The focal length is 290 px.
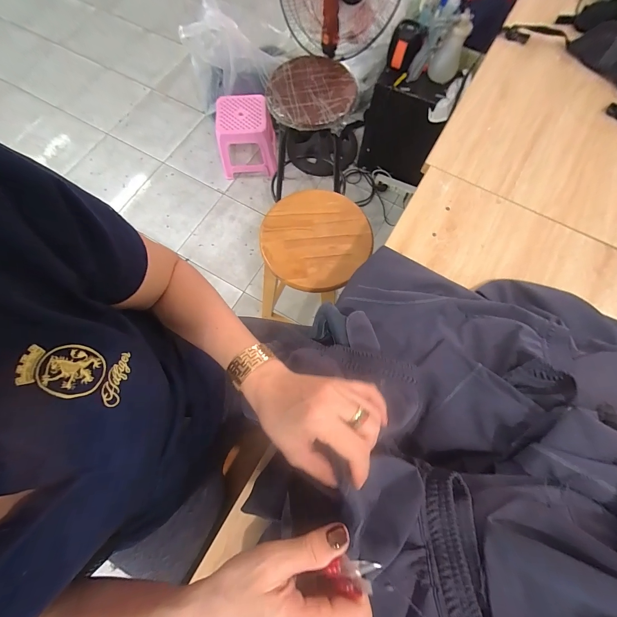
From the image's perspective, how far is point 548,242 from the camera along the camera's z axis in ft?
1.744

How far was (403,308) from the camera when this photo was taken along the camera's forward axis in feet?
1.531

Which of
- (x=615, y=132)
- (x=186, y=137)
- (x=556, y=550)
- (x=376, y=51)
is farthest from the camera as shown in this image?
(x=186, y=137)

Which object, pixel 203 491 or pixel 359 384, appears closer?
pixel 359 384

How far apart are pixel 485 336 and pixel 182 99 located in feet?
6.236

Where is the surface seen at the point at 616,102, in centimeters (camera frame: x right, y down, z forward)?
(66.1, -44.1, 61.3)

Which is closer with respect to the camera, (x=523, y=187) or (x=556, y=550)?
(x=556, y=550)

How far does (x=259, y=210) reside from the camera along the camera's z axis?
1.471 metres

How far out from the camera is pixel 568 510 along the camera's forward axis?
28.5cm

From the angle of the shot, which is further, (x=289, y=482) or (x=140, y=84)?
(x=140, y=84)

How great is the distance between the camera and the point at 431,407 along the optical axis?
0.402 metres

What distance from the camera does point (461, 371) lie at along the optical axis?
41.4 centimetres

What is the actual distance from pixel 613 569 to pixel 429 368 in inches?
9.25

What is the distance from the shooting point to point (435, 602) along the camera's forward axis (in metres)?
0.256

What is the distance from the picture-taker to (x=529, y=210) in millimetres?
554

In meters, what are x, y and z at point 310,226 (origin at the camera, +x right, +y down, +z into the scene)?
(0.005, -0.209, 0.728)

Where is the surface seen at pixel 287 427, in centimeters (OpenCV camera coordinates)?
(-1.8, 10.3, 24.7)

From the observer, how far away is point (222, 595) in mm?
196

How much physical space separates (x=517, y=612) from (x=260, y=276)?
4.085 ft

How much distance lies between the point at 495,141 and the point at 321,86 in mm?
592

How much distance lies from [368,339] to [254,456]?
11.52 inches

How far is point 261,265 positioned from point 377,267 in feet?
3.012

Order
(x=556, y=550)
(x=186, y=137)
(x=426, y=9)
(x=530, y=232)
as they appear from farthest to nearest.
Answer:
(x=186, y=137)
(x=426, y=9)
(x=530, y=232)
(x=556, y=550)
